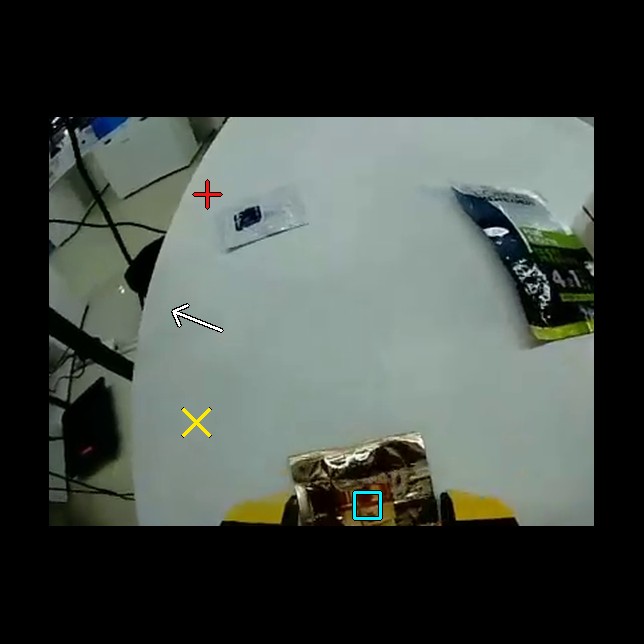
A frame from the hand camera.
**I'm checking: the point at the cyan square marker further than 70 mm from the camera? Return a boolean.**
true

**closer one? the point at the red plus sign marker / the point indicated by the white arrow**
the point indicated by the white arrow

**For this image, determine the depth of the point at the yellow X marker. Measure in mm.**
139 mm

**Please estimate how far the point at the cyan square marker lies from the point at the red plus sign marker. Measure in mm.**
299 mm

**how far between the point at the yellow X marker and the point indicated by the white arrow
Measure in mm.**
84 mm

